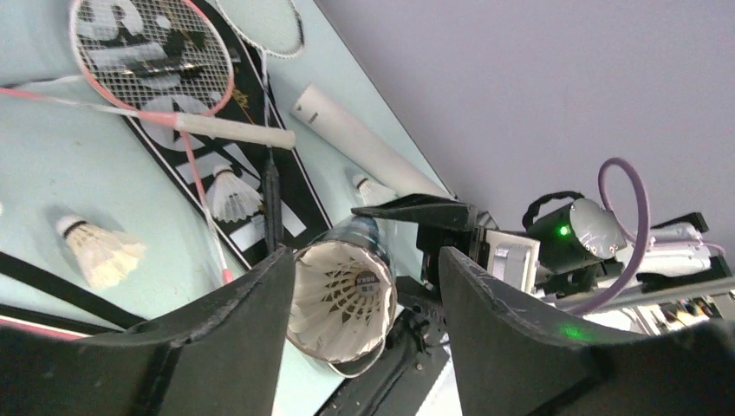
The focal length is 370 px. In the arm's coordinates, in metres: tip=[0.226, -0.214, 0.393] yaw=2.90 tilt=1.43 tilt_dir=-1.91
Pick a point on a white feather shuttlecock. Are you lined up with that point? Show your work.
White feather shuttlecock: pixel (343, 305)
Where the gripper would land if it went straight down: (182, 360)
Error right in the image ≈ 0.026 m
Error up in the image ≈ -0.004 m
Image right, in the arm's axes = (cos(yaw), sin(yaw)) = (cos(2.90), sin(2.90)) = (-0.971, 0.239)
Image up, in the arm's axes = (-sin(yaw), cos(yaw)) = (-0.239, -0.971)
Move = error right × image right + error up × image up = 0.026 × (-0.971, 0.239) + (-0.004) × (-0.239, -0.971) = (-0.024, 0.010) m
New position = tip + move = (0.226, -0.214) + (-0.024, 0.010) = (0.202, -0.204) m
Length of the move = √((-0.024)² + 0.010²) = 0.026 m
Lined up (within 0.02 m)? 0.026 ≥ 0.02, so no
